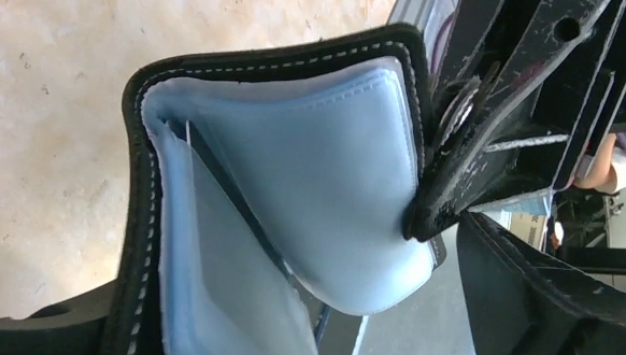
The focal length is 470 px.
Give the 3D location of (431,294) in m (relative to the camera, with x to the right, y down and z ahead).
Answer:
(0.145, 0.141, 0.556)

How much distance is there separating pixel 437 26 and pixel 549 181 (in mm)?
502

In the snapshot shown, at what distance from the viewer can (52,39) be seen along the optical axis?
0.209 metres

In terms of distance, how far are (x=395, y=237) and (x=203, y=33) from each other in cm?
20.0

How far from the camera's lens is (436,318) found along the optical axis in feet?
1.845

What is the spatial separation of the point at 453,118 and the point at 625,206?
18.510 ft

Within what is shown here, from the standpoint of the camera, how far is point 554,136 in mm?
163

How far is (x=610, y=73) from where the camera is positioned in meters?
0.161

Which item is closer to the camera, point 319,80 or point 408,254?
point 319,80

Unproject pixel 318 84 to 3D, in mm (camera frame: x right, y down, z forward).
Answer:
(1, -17, 87)

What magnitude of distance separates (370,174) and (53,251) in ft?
0.530

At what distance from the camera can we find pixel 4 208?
19.3cm

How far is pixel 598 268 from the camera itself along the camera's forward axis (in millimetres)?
3824

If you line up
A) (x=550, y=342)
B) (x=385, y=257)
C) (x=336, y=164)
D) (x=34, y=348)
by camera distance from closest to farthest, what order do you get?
1. (x=34, y=348)
2. (x=550, y=342)
3. (x=336, y=164)
4. (x=385, y=257)

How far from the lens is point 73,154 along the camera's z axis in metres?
0.216

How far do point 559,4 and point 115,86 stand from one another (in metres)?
0.198

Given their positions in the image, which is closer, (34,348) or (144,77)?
(34,348)

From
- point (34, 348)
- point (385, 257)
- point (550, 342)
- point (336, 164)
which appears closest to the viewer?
point (34, 348)

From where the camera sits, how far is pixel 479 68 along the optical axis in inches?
5.77

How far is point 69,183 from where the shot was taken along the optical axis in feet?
0.701

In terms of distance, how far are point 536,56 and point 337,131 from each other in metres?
0.084

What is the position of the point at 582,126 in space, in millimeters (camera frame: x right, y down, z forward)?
(102, -19, 165)

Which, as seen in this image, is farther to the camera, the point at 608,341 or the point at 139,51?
the point at 139,51
